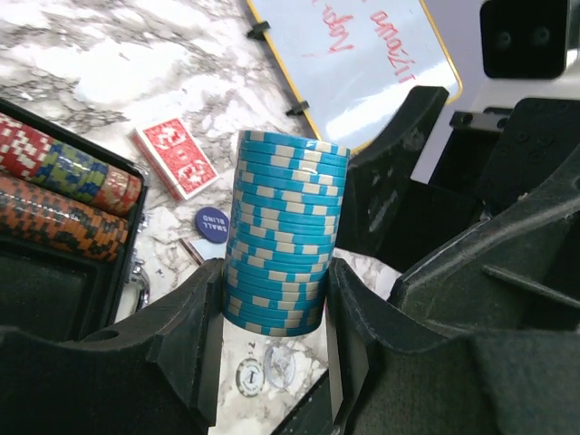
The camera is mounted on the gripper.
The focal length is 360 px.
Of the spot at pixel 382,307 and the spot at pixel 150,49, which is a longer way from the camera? the spot at pixel 150,49
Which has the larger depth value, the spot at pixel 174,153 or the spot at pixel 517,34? the spot at pixel 174,153
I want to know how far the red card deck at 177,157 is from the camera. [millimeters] 392mm
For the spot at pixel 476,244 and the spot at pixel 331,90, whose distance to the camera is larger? the spot at pixel 331,90
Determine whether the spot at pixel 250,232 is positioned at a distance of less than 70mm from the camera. no
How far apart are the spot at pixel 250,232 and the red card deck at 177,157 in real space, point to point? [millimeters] 308mm
